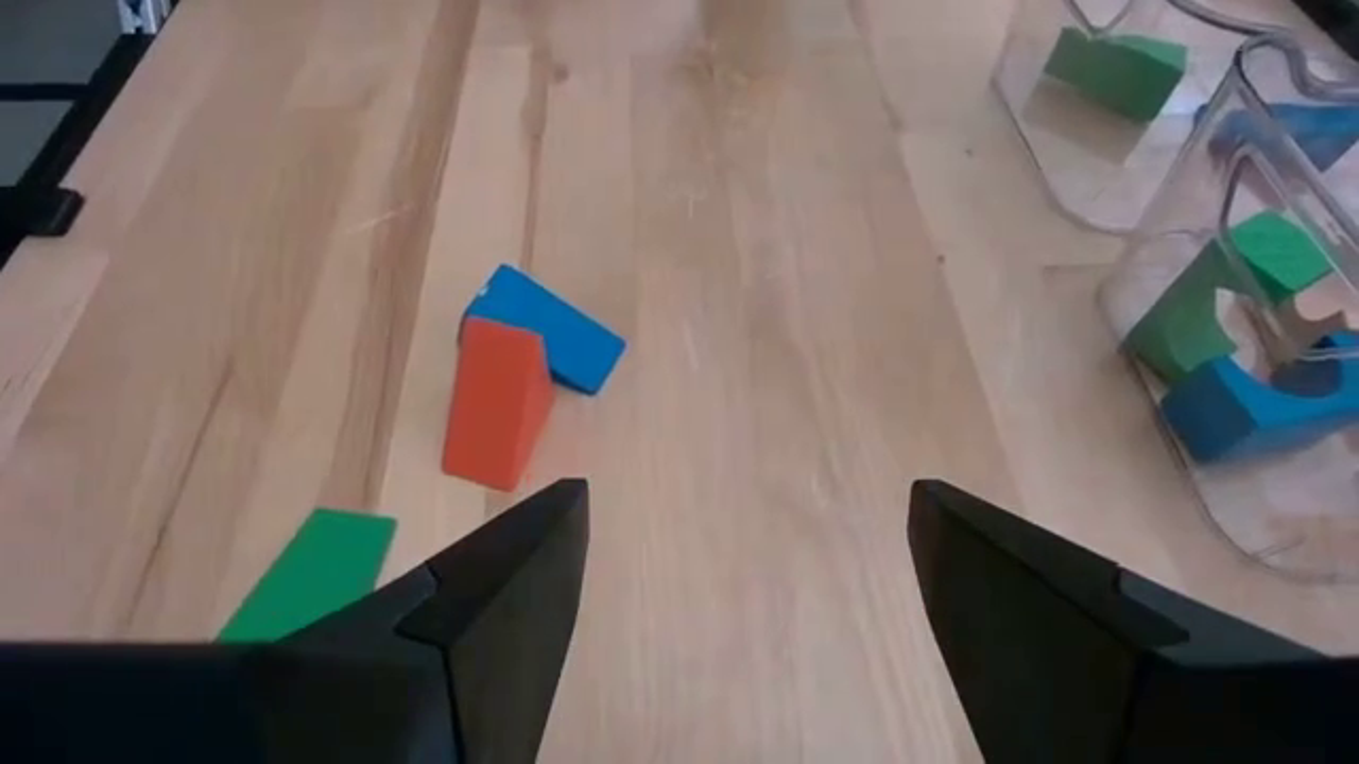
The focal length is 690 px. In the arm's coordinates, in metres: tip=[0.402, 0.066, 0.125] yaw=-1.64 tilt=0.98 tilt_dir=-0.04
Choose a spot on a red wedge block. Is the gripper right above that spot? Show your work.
Red wedge block: at (502, 385)
Going straight down, the gripper lands at: (730, 684)
Gap right in the picture ≈ -0.077 m
Gap up in the picture ≈ 0.091 m
Picture right, in the arm's axes = (cos(yaw), sin(yaw)) = (cos(-1.64), sin(-1.64)) = (-0.069, -0.998)
Picture up, in the arm's axes = (-sin(yaw), cos(yaw)) = (0.998, -0.069)
Move = gap right × picture right + gap up × picture up = -0.077 × (-0.069, -0.998) + 0.091 × (0.998, -0.069) = (0.096, 0.071) m
Goal = tip + move = (0.402, 0.066) + (0.096, 0.071) = (0.498, 0.137) m
Distance to move = √(0.096² + 0.071²) = 0.119 m
Lined up (within 0.02 m)? 0.119 ≥ 0.02, so no
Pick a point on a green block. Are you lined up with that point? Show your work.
Green block: at (328, 565)
Going straight down, the gripper lands at: (730, 684)
Gap right in the picture ≈ -0.131 m
Gap up in the picture ≈ 0.033 m
Picture right, in the arm's axes = (cos(yaw), sin(yaw)) = (cos(-1.64), sin(-1.64)) = (-0.069, -0.998)
Picture up, in the arm's axes = (-sin(yaw), cos(yaw)) = (0.998, -0.069)
Move = gap right × picture right + gap up × picture up = -0.131 × (-0.069, -0.998) + 0.033 × (0.998, -0.069) = (0.042, 0.128) m
Goal = tip + move = (0.402, 0.066) + (0.042, 0.128) = (0.444, 0.194) m
Distance to move = √(0.042² + 0.128²) = 0.135 m
Lined up (within 0.02 m)? 0.135 ≥ 0.02, so no
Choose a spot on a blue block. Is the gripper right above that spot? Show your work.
Blue block: at (517, 304)
Going straight down, the gripper lands at: (730, 684)
Gap right in the picture ≈ -0.078 m
Gap up in the picture ≈ 0.130 m
Picture right, in the arm's axes = (cos(yaw), sin(yaw)) = (cos(-1.64), sin(-1.64)) = (-0.069, -0.998)
Picture up, in the arm's axes = (-sin(yaw), cos(yaw)) = (0.998, -0.069)
Move = gap right × picture right + gap up × picture up = -0.078 × (-0.069, -0.998) + 0.130 × (0.998, -0.069) = (0.135, 0.069) m
Goal = tip + move = (0.402, 0.066) + (0.135, 0.069) = (0.537, 0.135) m
Distance to move = √(0.135² + 0.069²) = 0.152 m
Lined up (within 0.02 m)? 0.152 ≥ 0.02, so no
